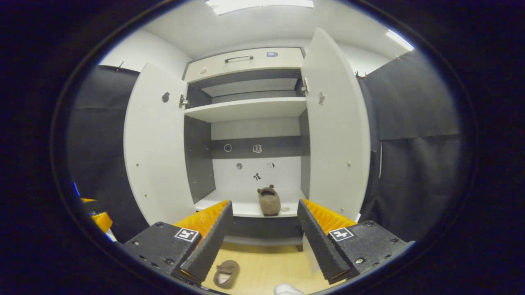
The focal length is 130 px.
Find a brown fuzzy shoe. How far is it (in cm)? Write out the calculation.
Location: (268, 197)
Edge pixels: (259, 204), (279, 198)
Size in pixels = √((279 − 259)² + (204 − 198)²) = 21 px
Actual size ≈ 6.8 cm
Distance = focal length × actual size / size in pixels = 130 × 6.8 / 21 = 42.1 cm
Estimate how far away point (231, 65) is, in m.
0.395
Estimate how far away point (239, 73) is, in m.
0.427
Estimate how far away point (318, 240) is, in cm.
6.9
